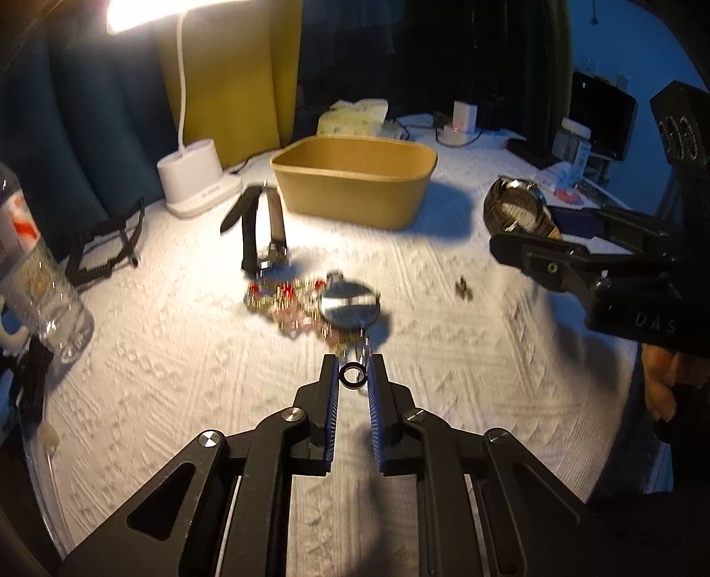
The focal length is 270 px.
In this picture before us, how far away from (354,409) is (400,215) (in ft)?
0.546

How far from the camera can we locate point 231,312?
189 millimetres

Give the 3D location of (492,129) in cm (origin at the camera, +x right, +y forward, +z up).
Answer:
(29.4, 44.6, 33.6)

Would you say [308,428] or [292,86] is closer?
[308,428]

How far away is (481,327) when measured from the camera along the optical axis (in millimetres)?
174

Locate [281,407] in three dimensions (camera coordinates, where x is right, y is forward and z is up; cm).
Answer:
(-4.0, 14.1, -6.6)

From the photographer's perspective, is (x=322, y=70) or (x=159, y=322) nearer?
(x=159, y=322)

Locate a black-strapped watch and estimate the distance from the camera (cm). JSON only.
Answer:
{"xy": [250, 231], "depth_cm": 18.8}

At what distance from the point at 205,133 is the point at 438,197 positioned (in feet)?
1.188

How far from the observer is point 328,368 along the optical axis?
10.3 cm

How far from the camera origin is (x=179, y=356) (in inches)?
6.33

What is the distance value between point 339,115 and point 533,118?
0.818 m

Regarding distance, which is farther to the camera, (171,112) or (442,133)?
(442,133)

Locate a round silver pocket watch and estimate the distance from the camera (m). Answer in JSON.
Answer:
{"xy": [351, 306], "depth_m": 0.170}

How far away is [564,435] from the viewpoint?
11.3cm

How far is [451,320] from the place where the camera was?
0.589 ft

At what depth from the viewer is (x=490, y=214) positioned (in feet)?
0.467

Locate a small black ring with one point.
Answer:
(345, 380)

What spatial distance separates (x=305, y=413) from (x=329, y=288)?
0.112m

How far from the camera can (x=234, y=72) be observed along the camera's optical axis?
0.932 ft
